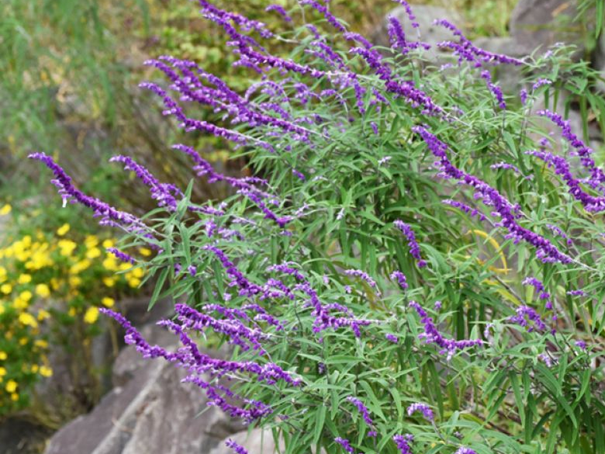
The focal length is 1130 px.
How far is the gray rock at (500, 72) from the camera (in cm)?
585.2
